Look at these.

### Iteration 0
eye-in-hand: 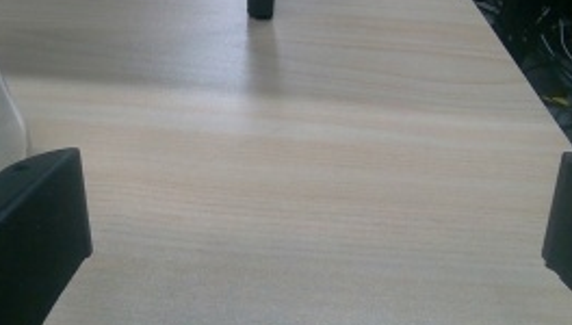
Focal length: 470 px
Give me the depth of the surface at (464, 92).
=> approx. 16.6cm

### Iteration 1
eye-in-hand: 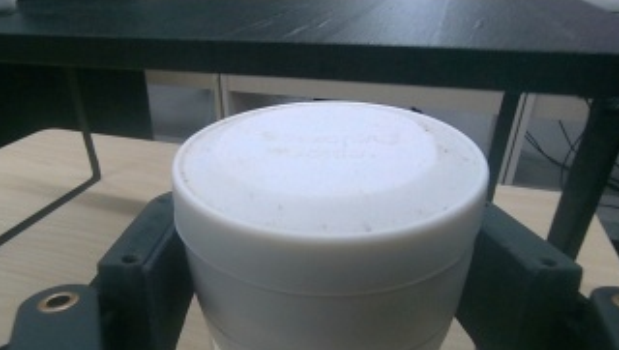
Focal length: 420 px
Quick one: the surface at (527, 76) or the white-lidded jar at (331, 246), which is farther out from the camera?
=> the surface at (527, 76)
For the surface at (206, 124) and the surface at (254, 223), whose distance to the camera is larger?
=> the surface at (206, 124)
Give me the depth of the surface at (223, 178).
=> approx. 7.0cm
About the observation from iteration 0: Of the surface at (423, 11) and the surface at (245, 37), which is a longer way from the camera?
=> the surface at (423, 11)
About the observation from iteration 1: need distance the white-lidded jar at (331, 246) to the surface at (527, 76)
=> approx. 13.3cm

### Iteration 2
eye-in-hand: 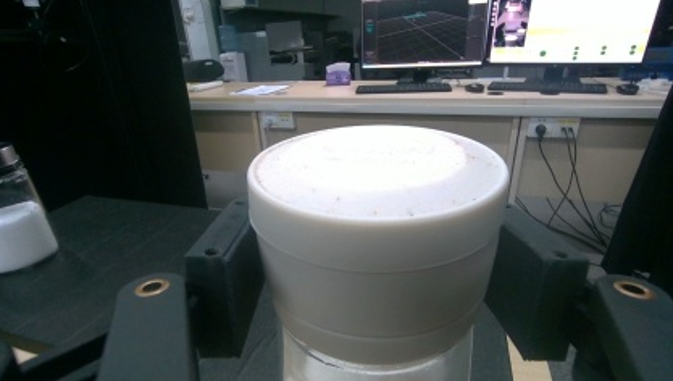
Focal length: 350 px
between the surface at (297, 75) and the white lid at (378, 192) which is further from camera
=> the surface at (297, 75)
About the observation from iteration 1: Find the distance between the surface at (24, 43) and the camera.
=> approx. 20.5cm

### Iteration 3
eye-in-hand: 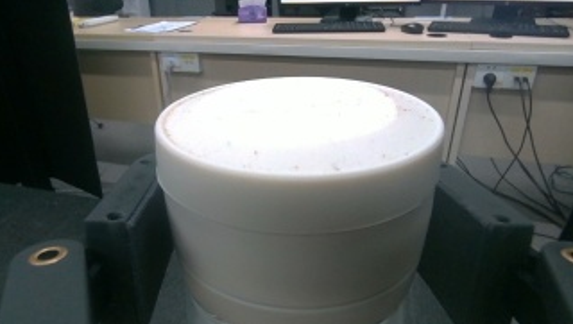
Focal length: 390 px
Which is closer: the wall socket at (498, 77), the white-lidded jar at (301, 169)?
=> the white-lidded jar
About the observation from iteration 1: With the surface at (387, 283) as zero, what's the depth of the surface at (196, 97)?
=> approx. 280.4cm
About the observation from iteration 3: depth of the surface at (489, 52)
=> approx. 128.6cm
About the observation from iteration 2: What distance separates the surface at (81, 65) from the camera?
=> approx. 133.9cm
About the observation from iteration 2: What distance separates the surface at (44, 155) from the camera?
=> approx. 137.3cm
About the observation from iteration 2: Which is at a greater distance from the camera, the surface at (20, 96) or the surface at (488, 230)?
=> the surface at (20, 96)
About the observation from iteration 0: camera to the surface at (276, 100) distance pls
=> approx. 15.4cm
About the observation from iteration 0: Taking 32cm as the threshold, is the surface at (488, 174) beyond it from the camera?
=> no
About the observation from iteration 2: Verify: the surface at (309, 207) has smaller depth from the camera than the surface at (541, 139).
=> yes
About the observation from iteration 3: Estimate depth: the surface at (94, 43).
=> approx. 164.2cm
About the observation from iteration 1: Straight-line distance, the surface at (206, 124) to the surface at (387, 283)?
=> approx. 242.4cm
